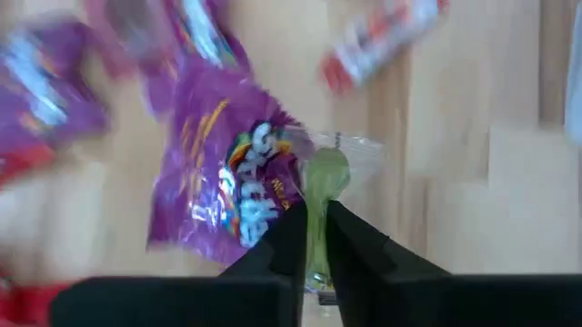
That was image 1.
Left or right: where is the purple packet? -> left
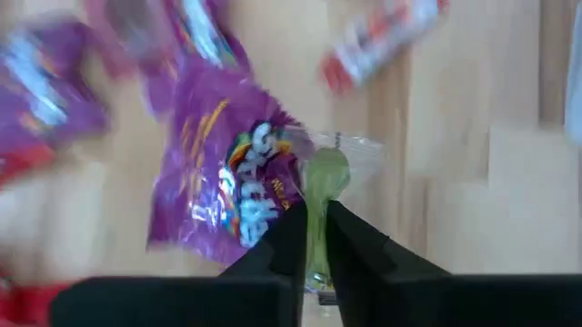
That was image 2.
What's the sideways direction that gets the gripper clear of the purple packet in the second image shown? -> right
